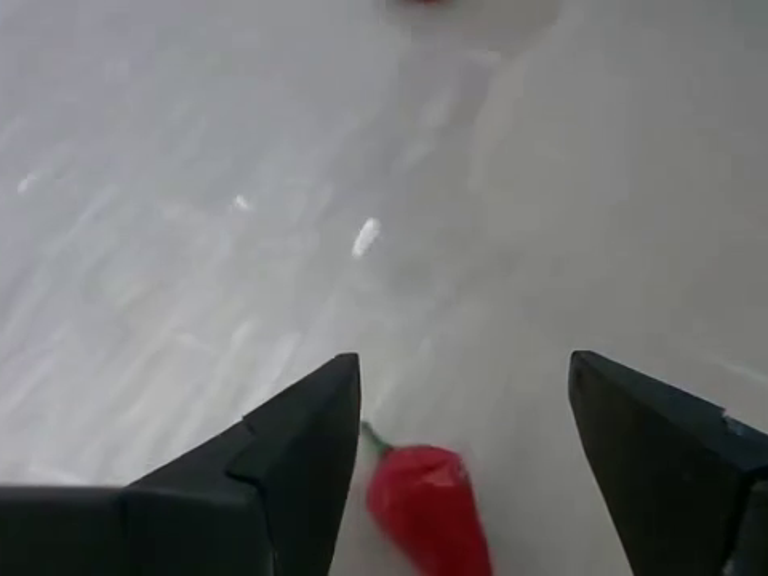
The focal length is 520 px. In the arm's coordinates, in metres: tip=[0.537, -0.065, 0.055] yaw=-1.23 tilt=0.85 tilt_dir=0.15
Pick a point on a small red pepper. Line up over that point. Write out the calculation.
Small red pepper: at (420, 488)
Going straight down, the gripper lands at: (418, 432)
Offset right in the picture ≈ -0.003 m
Offset up in the picture ≈ -0.017 m
Picture right, in the arm's axes = (cos(yaw), sin(yaw)) = (cos(-1.23), sin(-1.23)) = (0.334, -0.942)
Picture up, in the arm's axes = (-sin(yaw), cos(yaw)) = (0.942, 0.334)
Move = offset right × picture right + offset up × picture up = -0.003 × (0.334, -0.942) + (-0.017) × (0.942, 0.334) = (-0.017, -0.003) m
Target = tip + move = (0.537, -0.065) + (-0.017, -0.003) = (0.520, -0.068) m
Distance to move = √((-0.017)² + (-0.003)²) = 0.017 m
Lined up before moving (within 0.02 m)? 0.017 < 0.02, so yes
